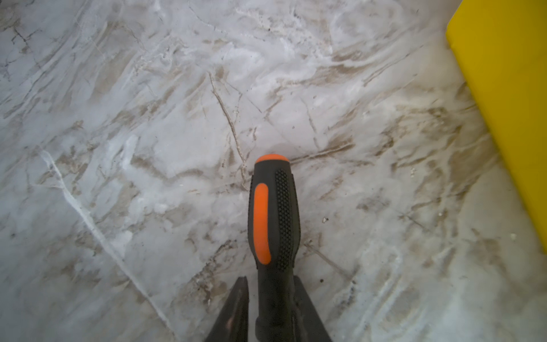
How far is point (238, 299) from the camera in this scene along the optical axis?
7.7 cm

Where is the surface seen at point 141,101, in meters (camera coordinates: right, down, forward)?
(-0.122, -0.067, 0.181)

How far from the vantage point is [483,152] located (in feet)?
0.401

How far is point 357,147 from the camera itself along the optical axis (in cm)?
13.6

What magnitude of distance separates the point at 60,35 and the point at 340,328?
0.393 m

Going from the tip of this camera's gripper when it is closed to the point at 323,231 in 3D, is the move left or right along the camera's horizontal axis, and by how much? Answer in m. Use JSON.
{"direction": "right", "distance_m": 0.035}

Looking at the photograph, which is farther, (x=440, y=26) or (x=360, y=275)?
(x=440, y=26)

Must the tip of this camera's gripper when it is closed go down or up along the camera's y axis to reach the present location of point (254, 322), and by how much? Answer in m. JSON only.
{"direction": "down", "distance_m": 0.034}

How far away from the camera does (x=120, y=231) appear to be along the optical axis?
0.494 feet

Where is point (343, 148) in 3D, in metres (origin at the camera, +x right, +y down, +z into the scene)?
(0.052, -0.020, 0.138)

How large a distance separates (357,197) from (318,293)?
62 mm

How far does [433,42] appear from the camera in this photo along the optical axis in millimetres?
147

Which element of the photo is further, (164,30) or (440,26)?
(164,30)

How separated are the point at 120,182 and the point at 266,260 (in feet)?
0.477

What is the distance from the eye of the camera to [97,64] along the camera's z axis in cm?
20.4

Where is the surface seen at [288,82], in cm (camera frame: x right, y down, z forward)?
(1.5, -7.3, 15.9)

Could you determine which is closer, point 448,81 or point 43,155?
point 448,81

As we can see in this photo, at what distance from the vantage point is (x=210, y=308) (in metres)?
0.126

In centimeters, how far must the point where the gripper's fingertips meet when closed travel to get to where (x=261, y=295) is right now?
0.5

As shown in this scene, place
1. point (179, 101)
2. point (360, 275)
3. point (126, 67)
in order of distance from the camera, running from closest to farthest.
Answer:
1. point (360, 275)
2. point (179, 101)
3. point (126, 67)

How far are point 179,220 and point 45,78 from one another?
0.234 metres

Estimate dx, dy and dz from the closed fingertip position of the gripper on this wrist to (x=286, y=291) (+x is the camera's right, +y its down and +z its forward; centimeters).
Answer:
(0.9, 0.2, 0.1)

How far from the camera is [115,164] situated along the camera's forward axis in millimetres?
167

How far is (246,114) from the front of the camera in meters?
0.158

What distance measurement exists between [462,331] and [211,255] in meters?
0.150

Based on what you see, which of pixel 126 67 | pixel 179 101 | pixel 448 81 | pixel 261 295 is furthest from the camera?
pixel 126 67
